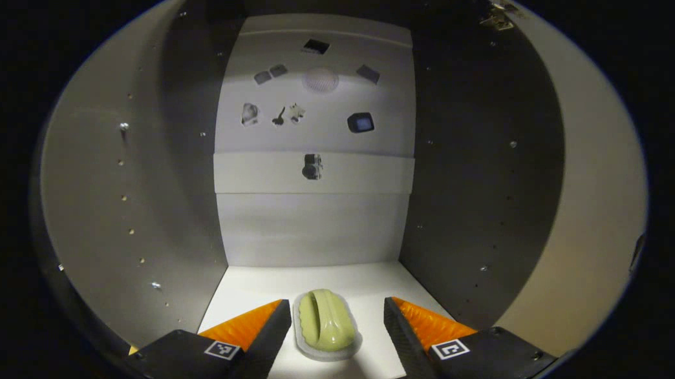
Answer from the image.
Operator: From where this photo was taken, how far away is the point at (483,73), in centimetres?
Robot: 16.9 centimetres
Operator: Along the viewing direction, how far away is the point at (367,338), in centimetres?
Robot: 19.8 centimetres
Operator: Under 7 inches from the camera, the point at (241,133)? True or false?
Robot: false
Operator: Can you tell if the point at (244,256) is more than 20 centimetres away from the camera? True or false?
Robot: true
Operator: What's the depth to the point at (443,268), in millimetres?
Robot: 265 millimetres
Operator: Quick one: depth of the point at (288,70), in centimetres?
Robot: 30.0 centimetres
